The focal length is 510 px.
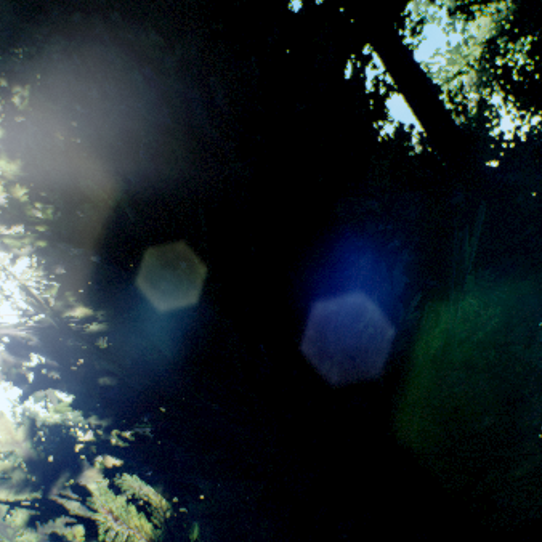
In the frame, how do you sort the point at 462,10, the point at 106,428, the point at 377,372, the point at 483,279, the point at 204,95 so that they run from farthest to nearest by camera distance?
the point at 462,10 → the point at 106,428 → the point at 204,95 → the point at 377,372 → the point at 483,279

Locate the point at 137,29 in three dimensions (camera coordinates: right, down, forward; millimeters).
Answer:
(-1771, -3140, 6853)

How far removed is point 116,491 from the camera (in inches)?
238

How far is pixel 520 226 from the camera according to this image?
5.63 meters

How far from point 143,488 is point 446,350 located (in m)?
2.03

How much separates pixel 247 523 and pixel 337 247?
11.5 ft

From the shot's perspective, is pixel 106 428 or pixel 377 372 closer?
pixel 377 372

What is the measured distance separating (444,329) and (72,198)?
4724mm

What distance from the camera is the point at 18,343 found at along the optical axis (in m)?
7.62

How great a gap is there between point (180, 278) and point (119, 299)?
1.39m

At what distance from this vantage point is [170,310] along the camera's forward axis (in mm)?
5163

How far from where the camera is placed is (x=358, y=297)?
18.6 feet

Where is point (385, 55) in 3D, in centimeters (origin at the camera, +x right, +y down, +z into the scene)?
(133, -252, 630)

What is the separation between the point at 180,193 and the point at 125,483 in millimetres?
3864

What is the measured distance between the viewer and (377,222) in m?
5.68

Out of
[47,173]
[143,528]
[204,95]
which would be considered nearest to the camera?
[143,528]

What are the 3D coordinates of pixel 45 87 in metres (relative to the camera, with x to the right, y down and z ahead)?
(-2.78, -2.24, 6.33)

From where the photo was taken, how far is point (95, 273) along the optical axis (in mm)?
6956

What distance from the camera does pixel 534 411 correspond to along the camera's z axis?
4347 mm

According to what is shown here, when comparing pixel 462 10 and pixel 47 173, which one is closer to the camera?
pixel 47 173

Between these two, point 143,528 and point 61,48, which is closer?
point 143,528

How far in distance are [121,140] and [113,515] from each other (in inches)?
242

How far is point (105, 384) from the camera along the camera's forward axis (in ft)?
21.3
